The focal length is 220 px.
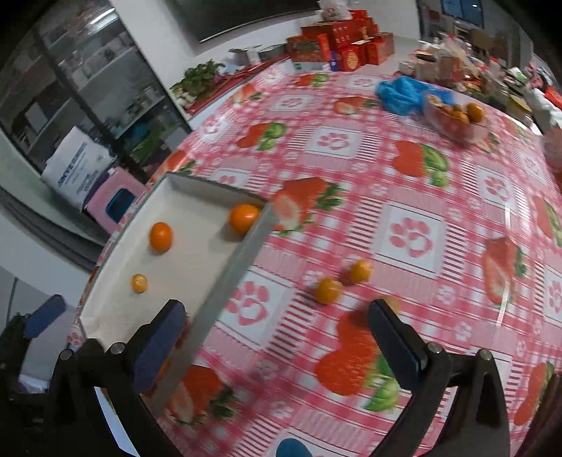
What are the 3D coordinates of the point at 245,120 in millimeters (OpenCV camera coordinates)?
(-71, -221, 400)

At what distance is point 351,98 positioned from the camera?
14.09 inches

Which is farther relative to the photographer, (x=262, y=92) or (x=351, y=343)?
(x=262, y=92)

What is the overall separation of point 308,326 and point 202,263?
5.46 inches

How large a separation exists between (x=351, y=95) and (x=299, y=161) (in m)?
0.225

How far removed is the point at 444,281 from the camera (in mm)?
157

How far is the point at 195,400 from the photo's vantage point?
6.13 inches

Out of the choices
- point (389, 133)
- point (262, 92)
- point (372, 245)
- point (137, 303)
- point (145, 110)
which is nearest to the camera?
point (372, 245)

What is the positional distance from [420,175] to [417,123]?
13.2 centimetres

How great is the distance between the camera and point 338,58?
1.507 meters

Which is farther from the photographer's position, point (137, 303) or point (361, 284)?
point (137, 303)

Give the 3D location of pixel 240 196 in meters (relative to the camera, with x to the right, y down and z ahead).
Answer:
(-0.046, -0.036, 0.240)

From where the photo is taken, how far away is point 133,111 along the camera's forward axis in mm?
992

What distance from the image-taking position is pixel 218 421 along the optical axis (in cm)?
14.0

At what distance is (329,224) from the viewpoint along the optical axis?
22.4cm

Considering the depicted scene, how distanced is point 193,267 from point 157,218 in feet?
0.435

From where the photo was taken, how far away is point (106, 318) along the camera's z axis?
231 millimetres
